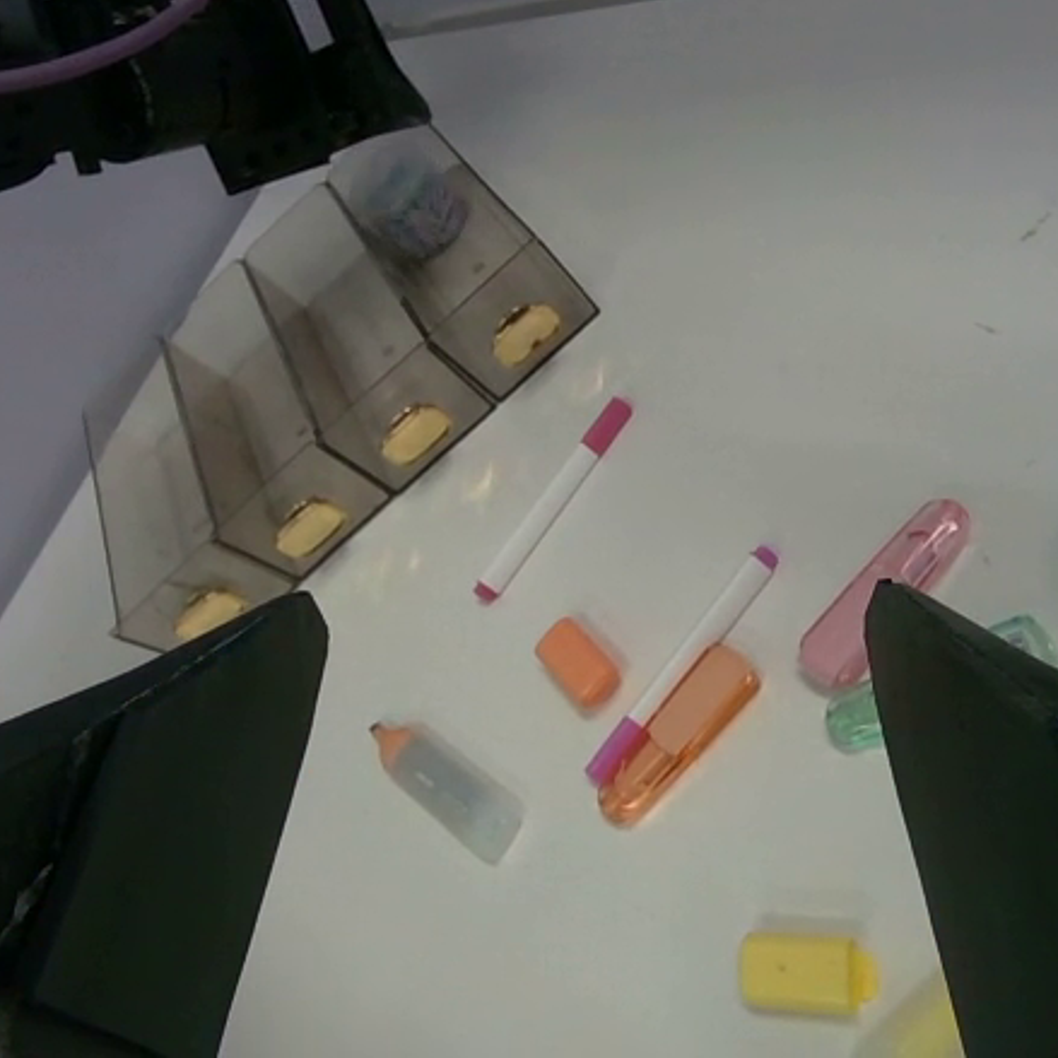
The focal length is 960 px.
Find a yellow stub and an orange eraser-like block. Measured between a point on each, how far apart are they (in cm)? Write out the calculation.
Yellow stub: at (791, 972), depth: about 31.6 cm
Orange eraser-like block: at (586, 673), depth: about 41.4 cm
Offset in the image plane: about 10.9 cm
Depth offset = 41.4 - 31.6 = 9.8 cm
Straight-line distance = sqrt(offset in the image plane^2 + depth offset^2) = sqrt(10.9^2 + 9.8^2) = 14.7 cm
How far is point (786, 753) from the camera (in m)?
0.367
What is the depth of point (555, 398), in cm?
51.9
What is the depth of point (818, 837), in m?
0.348
